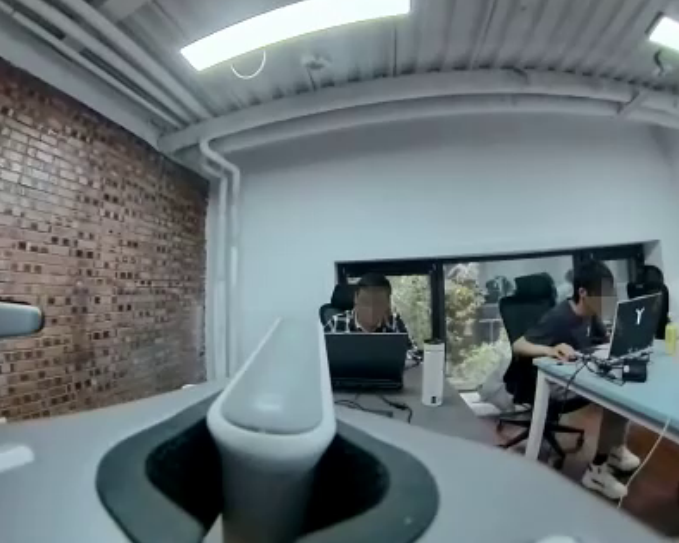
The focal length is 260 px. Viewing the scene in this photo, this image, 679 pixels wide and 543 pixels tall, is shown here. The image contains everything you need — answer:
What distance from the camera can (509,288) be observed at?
2284mm

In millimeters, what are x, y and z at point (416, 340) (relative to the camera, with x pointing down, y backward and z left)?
(630, -2410, -714)

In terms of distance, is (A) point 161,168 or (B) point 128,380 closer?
(B) point 128,380

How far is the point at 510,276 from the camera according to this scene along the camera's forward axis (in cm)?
228.4

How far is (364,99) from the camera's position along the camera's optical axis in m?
1.62

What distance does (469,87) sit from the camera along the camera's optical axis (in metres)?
1.53

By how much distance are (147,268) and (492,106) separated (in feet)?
9.59

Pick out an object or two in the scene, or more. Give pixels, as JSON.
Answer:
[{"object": "handle", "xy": [267, 449]}]

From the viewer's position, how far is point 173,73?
1495 mm

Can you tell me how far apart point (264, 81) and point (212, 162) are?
2.890 ft

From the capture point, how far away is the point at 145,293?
1.63m

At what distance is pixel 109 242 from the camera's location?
4.240 feet

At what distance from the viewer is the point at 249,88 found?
1918 millimetres

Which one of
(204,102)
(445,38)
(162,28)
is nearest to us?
(162,28)

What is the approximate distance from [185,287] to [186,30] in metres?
2.12

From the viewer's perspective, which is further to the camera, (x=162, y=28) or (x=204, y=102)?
(x=204, y=102)

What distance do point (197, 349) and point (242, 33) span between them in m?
2.55

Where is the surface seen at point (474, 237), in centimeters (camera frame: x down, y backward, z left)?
(-28.0, -219.5, -116.6)
